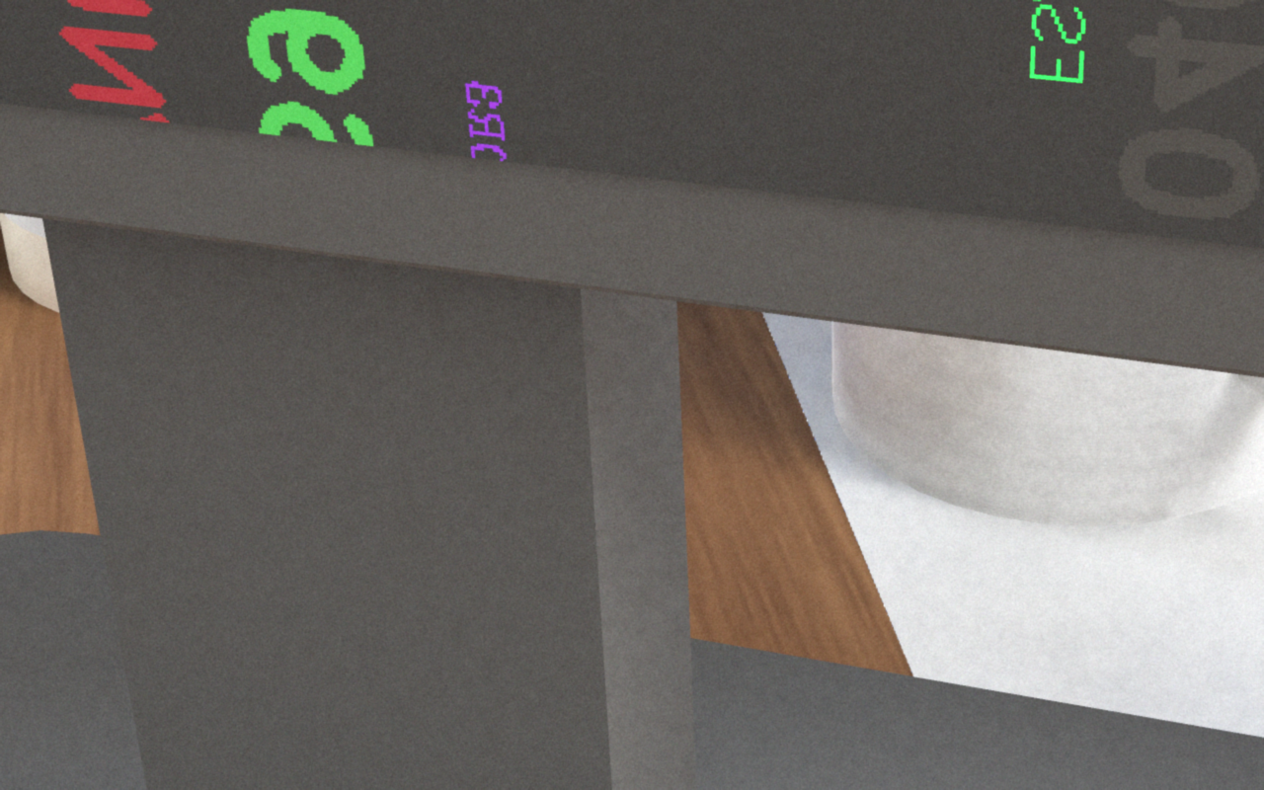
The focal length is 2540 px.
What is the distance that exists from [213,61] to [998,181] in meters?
0.067

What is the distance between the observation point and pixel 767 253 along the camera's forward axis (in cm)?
20.6

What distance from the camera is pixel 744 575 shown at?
14.71 inches

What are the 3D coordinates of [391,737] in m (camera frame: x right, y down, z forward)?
(-0.025, 0.035, 0.262)

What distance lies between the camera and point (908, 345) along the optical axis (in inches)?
14.93

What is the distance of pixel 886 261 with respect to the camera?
0.203 metres

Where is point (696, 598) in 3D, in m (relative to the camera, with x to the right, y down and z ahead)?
(0.009, 0.030, 0.369)

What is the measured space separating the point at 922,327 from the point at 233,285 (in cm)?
7.0

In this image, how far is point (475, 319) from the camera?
0.232m

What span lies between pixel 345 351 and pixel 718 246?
0.047m

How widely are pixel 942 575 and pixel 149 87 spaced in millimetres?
183

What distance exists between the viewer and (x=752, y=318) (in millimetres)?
440

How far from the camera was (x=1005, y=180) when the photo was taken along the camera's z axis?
7.69 inches

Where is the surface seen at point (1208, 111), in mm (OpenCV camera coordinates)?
(42, -21, 187)

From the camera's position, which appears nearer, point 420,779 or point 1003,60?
point 1003,60

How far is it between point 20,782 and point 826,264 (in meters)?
0.162

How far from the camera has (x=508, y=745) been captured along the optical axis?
0.257 meters

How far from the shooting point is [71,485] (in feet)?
1.324

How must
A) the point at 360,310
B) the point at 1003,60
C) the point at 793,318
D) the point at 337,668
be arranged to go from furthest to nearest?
the point at 793,318, the point at 337,668, the point at 360,310, the point at 1003,60

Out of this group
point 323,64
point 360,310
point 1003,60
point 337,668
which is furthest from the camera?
point 337,668

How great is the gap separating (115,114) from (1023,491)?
0.193m

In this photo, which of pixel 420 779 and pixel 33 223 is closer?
pixel 420 779
